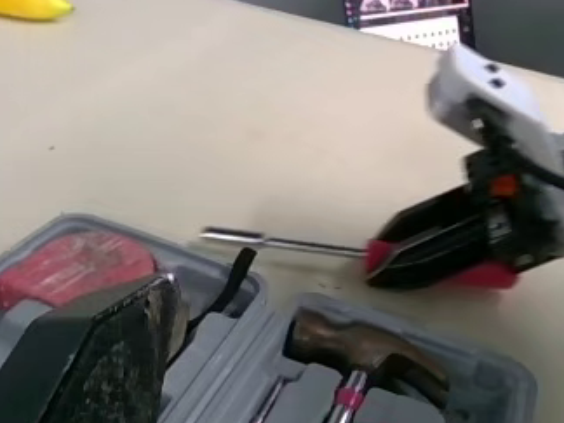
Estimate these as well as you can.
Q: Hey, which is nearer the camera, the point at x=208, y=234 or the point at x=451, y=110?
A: point at x=451, y=110
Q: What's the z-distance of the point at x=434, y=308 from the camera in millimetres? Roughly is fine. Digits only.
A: 345
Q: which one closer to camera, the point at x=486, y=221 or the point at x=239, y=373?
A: point at x=239, y=373
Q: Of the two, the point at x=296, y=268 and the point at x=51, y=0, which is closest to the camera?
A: point at x=296, y=268
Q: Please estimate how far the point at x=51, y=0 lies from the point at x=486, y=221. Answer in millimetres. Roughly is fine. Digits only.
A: 469
